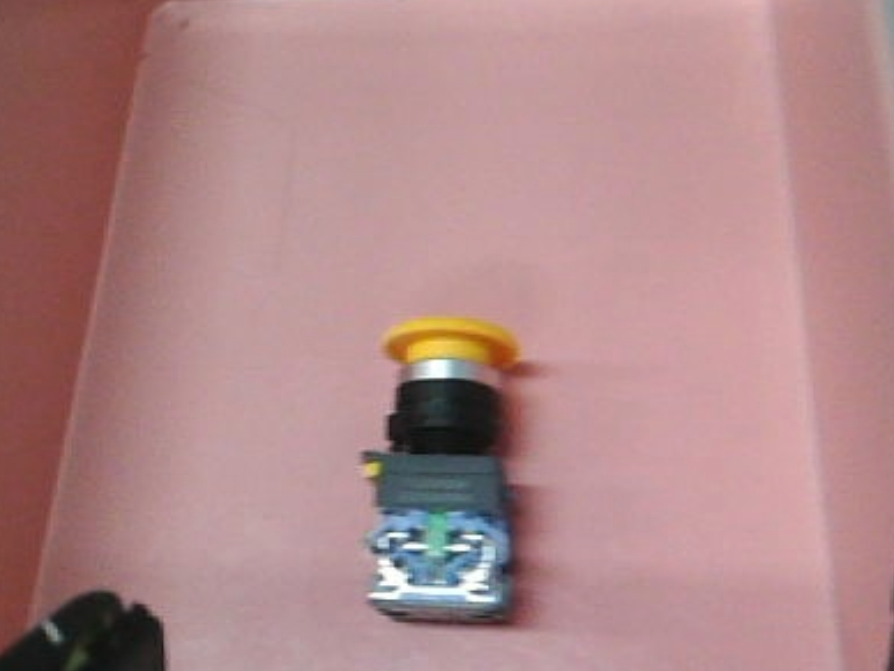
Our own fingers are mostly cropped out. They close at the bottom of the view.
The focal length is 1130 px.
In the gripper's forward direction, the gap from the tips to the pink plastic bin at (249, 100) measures 0.293 metres.
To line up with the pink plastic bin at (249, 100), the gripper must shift left.
